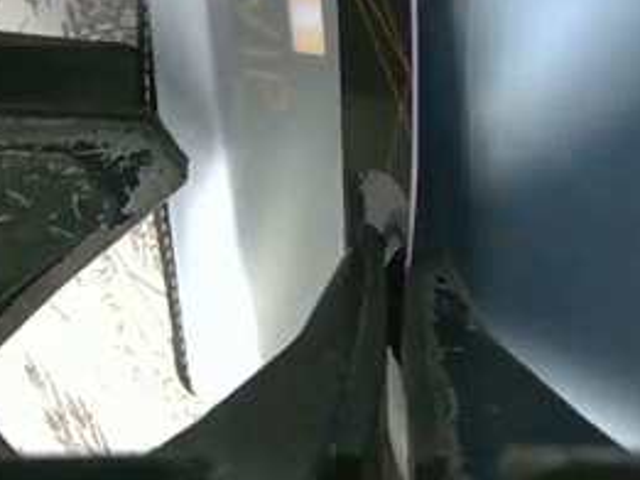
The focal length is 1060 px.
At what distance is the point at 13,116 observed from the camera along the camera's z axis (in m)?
0.166

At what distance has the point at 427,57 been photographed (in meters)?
0.141

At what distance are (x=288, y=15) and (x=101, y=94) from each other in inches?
2.19

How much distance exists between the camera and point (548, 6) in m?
0.124

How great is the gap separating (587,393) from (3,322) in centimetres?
9.3

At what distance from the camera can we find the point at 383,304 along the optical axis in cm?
12.0

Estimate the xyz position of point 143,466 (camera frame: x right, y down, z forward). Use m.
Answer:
(-0.005, 0.007, 0.035)

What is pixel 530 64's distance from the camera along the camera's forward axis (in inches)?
5.02

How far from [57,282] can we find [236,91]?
4.3cm

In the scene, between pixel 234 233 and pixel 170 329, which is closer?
pixel 234 233

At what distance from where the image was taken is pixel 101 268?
253 mm

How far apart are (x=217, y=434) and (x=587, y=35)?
6.5 cm

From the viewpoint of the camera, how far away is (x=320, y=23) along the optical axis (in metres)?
0.150

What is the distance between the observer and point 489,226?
0.461ft

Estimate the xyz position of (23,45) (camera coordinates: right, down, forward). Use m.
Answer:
(-0.053, -0.035, 0.192)

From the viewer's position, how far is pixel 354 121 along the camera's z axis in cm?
15.0

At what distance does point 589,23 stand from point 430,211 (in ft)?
0.128

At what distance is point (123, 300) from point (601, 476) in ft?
0.727

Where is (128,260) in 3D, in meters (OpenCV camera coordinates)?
(-0.042, 0.004, 0.240)
